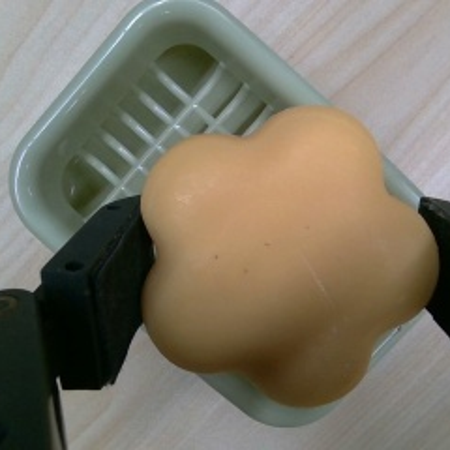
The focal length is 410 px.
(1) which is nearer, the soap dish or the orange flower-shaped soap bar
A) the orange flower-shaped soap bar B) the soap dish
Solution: A)
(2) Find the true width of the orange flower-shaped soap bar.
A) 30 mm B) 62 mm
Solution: B)
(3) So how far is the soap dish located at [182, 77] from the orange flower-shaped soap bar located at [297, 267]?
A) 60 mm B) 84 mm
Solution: B)
